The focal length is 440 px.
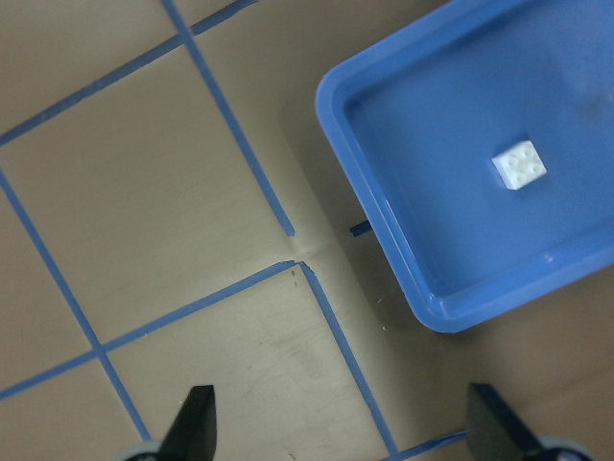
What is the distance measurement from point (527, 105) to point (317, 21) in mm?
213

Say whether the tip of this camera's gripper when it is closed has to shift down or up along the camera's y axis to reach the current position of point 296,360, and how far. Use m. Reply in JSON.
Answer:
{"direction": "down", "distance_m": 0.079}

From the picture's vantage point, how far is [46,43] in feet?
1.428

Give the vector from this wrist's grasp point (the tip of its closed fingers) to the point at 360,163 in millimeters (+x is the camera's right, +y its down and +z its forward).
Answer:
(32, -118, 241)

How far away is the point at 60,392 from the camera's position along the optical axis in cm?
48.5

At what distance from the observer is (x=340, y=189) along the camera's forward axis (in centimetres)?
44.0

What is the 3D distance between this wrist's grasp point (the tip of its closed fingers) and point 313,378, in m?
0.323

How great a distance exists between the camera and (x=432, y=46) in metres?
0.389

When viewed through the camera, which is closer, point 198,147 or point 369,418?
point 198,147

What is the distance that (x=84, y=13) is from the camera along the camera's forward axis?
0.429 metres

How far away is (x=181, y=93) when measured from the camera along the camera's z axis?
435 mm

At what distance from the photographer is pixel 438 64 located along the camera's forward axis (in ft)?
1.366

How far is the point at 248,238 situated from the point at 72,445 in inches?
12.24

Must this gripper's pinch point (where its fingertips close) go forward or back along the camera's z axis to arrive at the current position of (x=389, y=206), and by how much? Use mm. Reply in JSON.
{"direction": "forward", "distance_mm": 269}

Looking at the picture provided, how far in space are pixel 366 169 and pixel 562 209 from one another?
7.74 inches

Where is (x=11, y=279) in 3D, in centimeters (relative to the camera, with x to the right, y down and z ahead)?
(-31.9, 5.2, 47.1)

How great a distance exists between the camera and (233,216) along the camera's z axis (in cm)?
44.9

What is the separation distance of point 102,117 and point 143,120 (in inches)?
1.66

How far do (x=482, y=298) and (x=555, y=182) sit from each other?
0.429 ft

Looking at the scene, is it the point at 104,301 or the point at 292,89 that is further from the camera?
the point at 104,301

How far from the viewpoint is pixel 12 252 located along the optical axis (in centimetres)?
46.7

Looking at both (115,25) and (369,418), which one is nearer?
(115,25)

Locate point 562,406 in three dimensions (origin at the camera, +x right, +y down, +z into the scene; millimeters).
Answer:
(260, 183, 456)

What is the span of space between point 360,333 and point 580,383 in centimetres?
23.1

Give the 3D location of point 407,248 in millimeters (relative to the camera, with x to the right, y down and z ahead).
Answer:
(94, 18, 434)
